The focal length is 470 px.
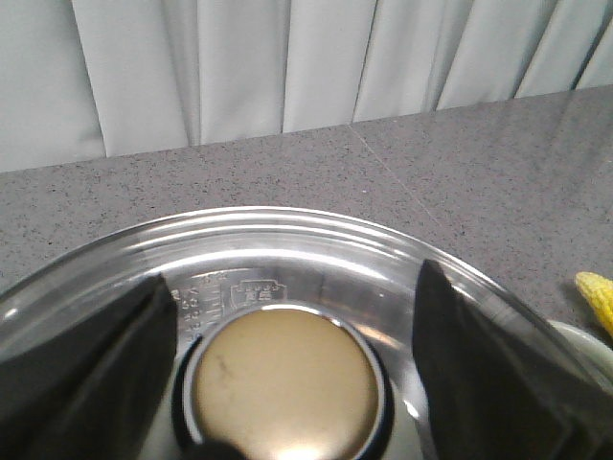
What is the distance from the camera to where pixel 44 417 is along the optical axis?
0.211ft

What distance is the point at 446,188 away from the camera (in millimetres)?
488

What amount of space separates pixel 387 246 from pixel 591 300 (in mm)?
235

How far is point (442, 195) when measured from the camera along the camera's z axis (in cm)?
47.7

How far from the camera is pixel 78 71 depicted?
40.7 cm

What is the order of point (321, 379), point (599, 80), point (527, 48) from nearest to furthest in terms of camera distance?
point (321, 379)
point (527, 48)
point (599, 80)

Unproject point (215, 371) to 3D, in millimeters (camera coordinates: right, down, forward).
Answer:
(-19, 33, 96)

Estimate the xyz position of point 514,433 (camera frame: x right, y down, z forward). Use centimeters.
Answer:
(3.2, 3.5, 7.4)

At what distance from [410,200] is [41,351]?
41.7 centimetres

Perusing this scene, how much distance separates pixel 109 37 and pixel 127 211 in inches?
5.72

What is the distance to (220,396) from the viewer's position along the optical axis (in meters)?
0.09

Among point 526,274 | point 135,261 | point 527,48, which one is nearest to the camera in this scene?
point 135,261

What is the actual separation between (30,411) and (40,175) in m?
0.43

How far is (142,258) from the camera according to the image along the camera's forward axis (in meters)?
0.20

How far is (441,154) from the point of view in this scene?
537mm

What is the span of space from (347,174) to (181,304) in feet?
1.02

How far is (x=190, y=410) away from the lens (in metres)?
0.09

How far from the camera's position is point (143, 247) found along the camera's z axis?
0.20 m

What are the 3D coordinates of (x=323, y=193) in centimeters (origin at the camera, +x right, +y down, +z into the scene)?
(1.6, -1.5, 46.2)

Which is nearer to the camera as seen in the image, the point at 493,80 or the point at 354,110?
the point at 354,110

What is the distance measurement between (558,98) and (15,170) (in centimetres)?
69.2

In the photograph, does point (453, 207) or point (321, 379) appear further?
point (453, 207)

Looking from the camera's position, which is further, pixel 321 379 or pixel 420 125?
pixel 420 125
